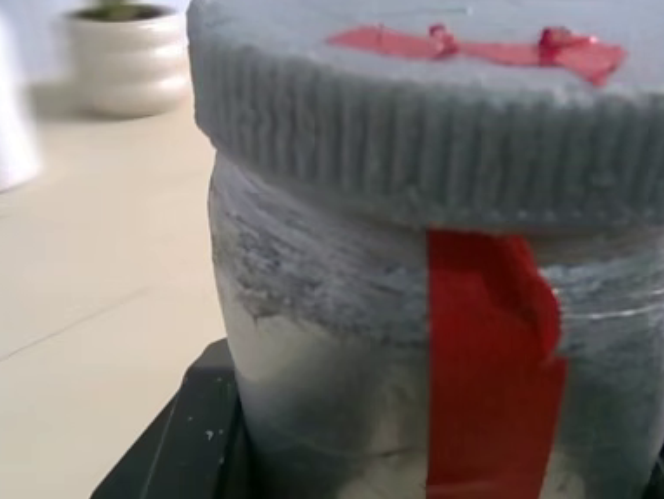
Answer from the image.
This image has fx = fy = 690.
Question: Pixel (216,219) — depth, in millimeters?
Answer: Its depth is about 62 millimeters.

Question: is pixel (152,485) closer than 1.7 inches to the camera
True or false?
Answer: false

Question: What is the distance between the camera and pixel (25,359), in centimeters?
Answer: The depth is 28.3 centimeters.

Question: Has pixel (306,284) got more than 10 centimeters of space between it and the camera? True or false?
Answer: false

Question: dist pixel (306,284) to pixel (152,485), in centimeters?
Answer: Close to 2.4 centimeters.

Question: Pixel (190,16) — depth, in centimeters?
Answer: 6.1 centimeters or so.

